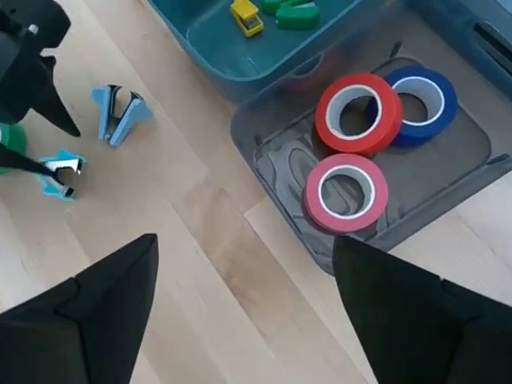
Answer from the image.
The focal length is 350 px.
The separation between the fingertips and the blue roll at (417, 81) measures 254 mm.
